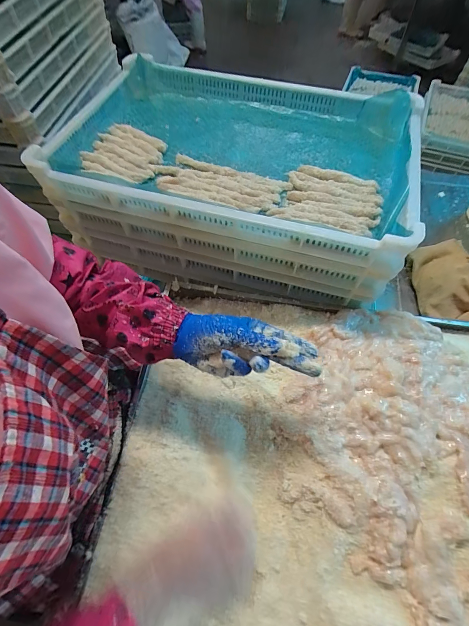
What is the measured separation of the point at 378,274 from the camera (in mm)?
444

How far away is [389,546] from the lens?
0.335 metres

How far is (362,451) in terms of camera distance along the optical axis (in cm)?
39.2

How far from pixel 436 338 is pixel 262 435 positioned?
0.301m

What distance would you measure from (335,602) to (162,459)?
24.4 centimetres

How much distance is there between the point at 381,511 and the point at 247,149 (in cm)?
58.9

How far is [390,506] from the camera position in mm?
350

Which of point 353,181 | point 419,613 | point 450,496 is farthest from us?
point 353,181

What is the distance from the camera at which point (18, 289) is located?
0.753 feet

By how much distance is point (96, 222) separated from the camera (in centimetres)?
57.3

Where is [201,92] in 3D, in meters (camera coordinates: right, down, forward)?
(-0.071, -0.482, 0.687)

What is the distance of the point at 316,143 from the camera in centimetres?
59.0

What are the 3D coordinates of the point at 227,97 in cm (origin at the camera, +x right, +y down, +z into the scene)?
(-1.5, -47.4, 69.1)

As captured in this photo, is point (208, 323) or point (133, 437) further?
point (133, 437)

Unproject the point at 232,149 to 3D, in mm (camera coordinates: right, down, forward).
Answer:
(-3, -302, 581)

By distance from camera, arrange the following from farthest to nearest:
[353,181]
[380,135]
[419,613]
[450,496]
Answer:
[380,135]
[353,181]
[450,496]
[419,613]

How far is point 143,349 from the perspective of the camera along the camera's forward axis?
1.177ft

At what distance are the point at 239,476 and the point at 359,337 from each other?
0.262m

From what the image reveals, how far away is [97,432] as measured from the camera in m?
0.310

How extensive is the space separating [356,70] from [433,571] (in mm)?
2173

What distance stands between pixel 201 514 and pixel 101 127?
2.220 ft

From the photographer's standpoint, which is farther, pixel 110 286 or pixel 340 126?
pixel 340 126

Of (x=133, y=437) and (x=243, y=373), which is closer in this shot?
(x=243, y=373)
